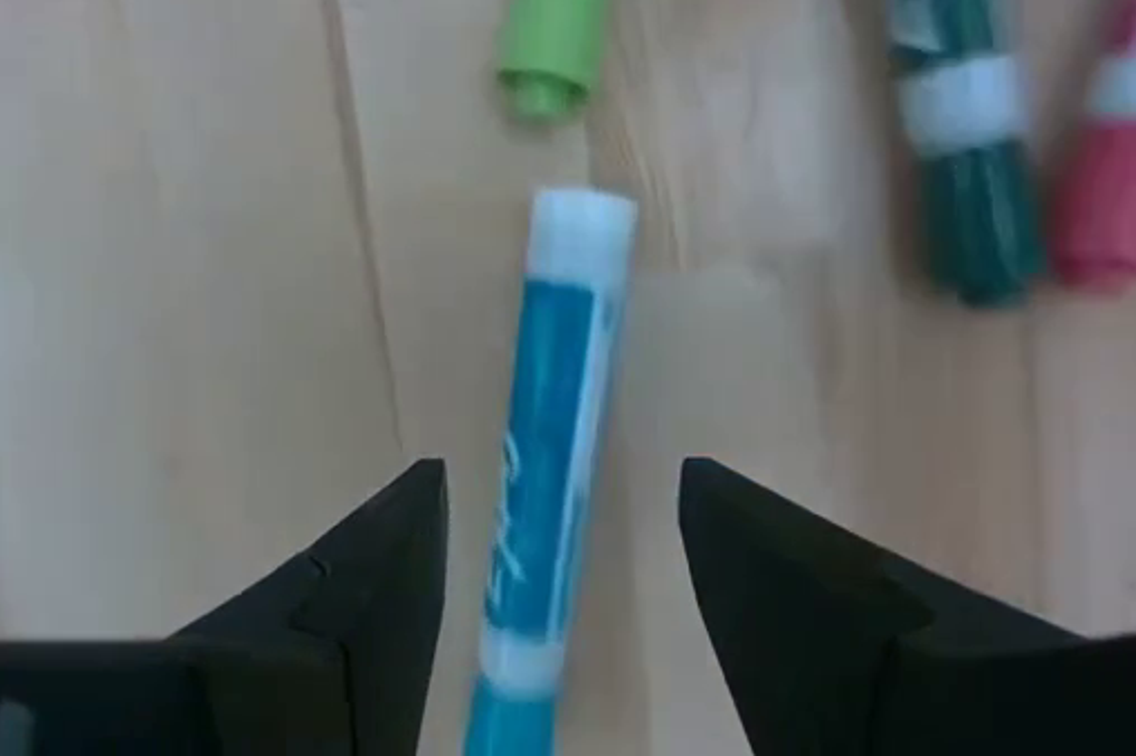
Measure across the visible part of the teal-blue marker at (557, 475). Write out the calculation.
True span ≈ 1.5 cm
Opposite edges: (504, 469), (591, 480)
Span in pixels = √((591 - 504)² + (480 - 469)²) = 88 px
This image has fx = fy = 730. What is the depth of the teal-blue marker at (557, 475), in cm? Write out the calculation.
Depth = focal length · true span / span in pixels = 730 · 1.5 / 88 = 12.4 cm
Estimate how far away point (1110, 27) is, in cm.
12.3
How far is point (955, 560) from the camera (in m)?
0.139
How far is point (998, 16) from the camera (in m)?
0.117
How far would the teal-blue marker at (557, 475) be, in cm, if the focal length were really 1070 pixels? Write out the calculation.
Depth = focal length · true span / span in pixels = 1070 · 1.5 / 88 = 18.2 cm
